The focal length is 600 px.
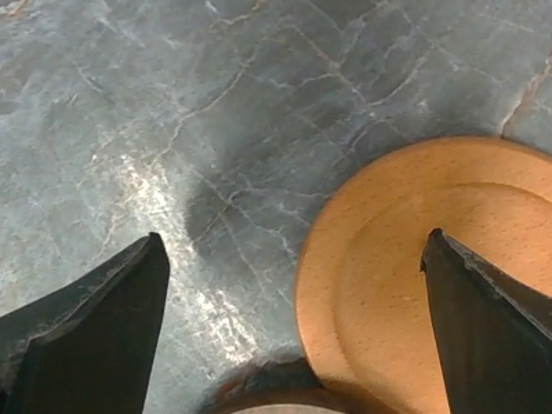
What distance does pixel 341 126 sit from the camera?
0.16m

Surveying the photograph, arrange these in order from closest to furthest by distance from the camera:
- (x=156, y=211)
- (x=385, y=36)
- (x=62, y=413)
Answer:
(x=62, y=413)
(x=385, y=36)
(x=156, y=211)

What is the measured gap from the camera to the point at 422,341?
0.16m

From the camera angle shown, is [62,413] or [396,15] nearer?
[62,413]

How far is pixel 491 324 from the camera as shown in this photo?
9.7cm

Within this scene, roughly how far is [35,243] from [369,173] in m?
0.10

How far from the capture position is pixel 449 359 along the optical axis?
126mm

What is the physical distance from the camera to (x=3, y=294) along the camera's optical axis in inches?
7.16

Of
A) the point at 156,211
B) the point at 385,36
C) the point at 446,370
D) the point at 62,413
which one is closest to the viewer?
the point at 62,413

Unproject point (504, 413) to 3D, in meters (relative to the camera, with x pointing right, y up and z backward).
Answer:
(0.036, -0.032, -0.092)

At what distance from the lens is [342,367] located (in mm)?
167

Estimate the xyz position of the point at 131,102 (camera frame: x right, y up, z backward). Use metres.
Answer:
(-0.039, 0.028, -0.161)

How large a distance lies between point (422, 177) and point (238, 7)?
64 mm

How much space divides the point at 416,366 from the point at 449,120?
0.222 feet

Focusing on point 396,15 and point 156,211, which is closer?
point 396,15

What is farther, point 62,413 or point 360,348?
point 360,348

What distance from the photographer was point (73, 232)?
0.570 ft

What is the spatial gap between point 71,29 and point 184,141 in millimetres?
42

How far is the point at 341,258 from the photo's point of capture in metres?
0.16

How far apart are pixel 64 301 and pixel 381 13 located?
10.0 cm

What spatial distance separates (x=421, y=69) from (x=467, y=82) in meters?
0.01

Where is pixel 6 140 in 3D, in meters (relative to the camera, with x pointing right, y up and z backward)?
(-0.075, 0.019, -0.169)

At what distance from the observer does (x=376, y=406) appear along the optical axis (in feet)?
0.56
